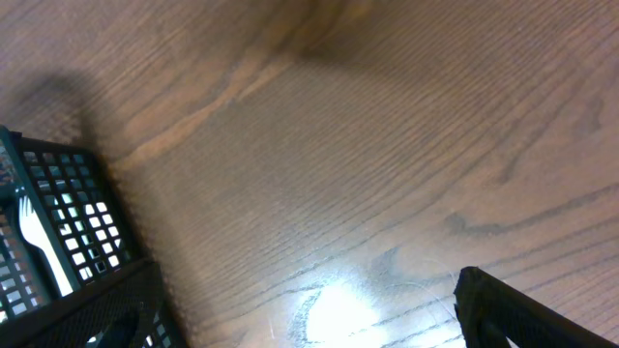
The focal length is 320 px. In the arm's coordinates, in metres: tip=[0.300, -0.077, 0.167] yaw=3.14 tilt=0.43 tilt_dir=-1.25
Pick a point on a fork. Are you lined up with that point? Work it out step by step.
Fork: pixel (33, 232)
Spot straight below the gripper: (337, 208)
Error right in the picture ≈ -0.298 m
Error up in the picture ≈ -0.031 m
Picture right, in the arm's axes = (cos(yaw), sin(yaw)) = (cos(3.14), sin(3.14)) = (-1.000, 0.002)
Picture up, in the arm's axes = (-sin(yaw), cos(yaw)) = (-0.002, -1.000)
Move = error right × picture right + error up × picture up = -0.298 × (-1.000, 0.002) + (-0.031) × (-0.002, -1.000) = (0.298, 0.030) m
Target = tip + move = (0.300, -0.077) + (0.298, 0.030) = (0.598, -0.047) m
Distance to move = √(0.298² + 0.030²) = 0.300 m
Lined up (within 0.02 m)? 0.300 ≥ 0.02, so no
